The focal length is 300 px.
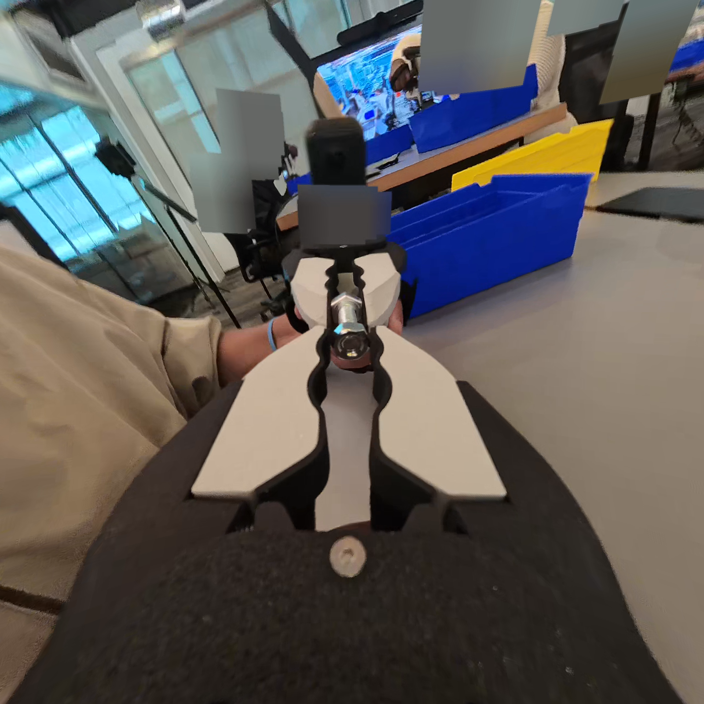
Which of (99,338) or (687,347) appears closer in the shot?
(687,347)

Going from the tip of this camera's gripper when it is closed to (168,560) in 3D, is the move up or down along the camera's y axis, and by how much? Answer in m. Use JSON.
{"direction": "down", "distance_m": 0.046}

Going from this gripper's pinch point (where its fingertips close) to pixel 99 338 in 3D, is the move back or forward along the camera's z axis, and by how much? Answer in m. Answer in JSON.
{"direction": "forward", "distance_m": 0.171}

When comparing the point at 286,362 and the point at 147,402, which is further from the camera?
the point at 147,402

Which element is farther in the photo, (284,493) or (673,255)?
(673,255)

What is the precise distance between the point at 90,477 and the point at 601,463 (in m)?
0.394

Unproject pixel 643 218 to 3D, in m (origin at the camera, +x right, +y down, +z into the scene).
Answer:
(0.454, -0.208, 0.460)

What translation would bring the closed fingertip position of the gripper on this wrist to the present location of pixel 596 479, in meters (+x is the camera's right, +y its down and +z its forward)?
(0.159, 0.092, 0.048)

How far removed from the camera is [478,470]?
0.221ft

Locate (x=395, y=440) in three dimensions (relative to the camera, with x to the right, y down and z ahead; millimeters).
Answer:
(11, 22, 74)

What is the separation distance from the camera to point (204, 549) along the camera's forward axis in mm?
50

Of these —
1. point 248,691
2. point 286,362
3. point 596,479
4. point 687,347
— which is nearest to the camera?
point 248,691

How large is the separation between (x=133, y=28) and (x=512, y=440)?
538.4 cm

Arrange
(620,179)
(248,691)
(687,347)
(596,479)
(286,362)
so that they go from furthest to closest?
(620,179)
(687,347)
(596,479)
(286,362)
(248,691)

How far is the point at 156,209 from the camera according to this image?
383.8 cm

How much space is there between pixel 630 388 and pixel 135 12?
5337mm

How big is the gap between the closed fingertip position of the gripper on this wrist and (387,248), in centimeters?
12.2

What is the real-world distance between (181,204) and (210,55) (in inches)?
71.83

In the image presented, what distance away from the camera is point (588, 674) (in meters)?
0.038

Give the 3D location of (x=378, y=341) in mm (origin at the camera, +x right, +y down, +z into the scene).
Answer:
(10, -4, 115)

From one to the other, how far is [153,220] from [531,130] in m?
4.656

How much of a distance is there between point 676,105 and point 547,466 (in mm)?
4543

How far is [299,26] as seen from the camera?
371.3cm

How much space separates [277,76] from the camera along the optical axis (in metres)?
3.862

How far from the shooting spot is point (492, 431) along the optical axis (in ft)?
0.252

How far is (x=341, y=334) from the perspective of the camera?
134mm

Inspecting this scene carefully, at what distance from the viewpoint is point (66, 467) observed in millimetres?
243
